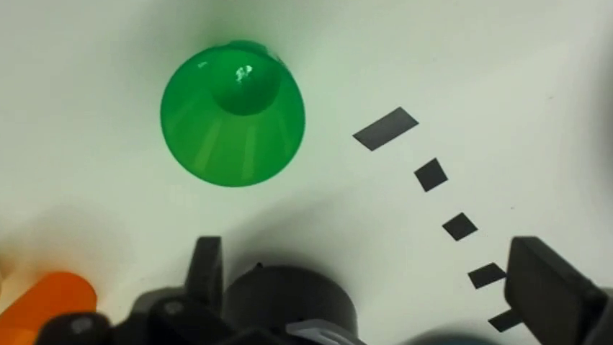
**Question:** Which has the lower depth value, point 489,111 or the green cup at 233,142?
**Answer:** the green cup at 233,142

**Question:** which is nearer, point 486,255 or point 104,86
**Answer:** point 104,86

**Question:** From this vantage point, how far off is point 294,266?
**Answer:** 41.6 cm

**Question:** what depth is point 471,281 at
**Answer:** 42.9 cm

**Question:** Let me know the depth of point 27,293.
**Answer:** 38.3 cm

